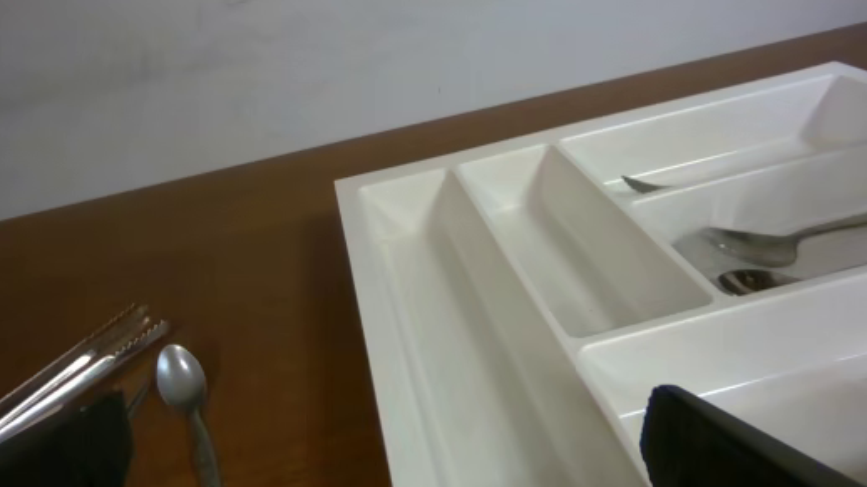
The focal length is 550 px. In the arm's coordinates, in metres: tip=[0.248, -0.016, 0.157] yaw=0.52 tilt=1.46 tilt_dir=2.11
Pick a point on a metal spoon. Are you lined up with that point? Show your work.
Metal spoon: at (765, 250)
Going straight down, the gripper lands: below the picture
Offset right in the picture ≈ 0.219 m
Offset up in the picture ≈ 0.225 m
Picture right, in the arm's axes = (cos(yaw), sin(yaw)) = (cos(0.52), sin(0.52)) = (0.868, 0.497)
Picture up, in the arm's axes = (-sin(yaw), cos(yaw)) = (-0.497, 0.868)
Move = offset right × picture right + offset up × picture up = 0.219 × (0.868, 0.497) + 0.225 × (-0.497, 0.868) = (0.078, 0.304) m
New position = tip + move = (0.248, -0.016) + (0.078, 0.304) = (0.326, 0.288) m
Distance to move = √(0.078² + 0.304²) = 0.314 m
Lined up (within 0.02 m)? 0.314 ≥ 0.02, so no
